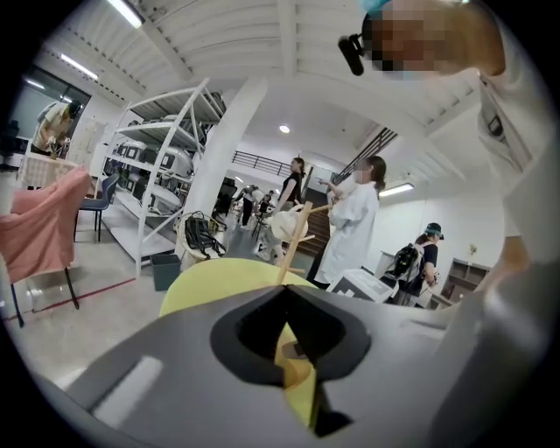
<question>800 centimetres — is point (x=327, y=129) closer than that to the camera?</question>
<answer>Yes.</answer>
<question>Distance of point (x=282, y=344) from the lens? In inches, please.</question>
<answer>9.4 inches.</answer>
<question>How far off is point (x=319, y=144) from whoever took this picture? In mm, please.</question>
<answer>6123 millimetres.</answer>
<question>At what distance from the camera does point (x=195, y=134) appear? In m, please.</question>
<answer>1.016 metres.</answer>
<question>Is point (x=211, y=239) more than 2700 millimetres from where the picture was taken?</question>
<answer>No.</answer>
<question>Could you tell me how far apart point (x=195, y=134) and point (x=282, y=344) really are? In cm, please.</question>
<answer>162.2 centimetres.</answer>
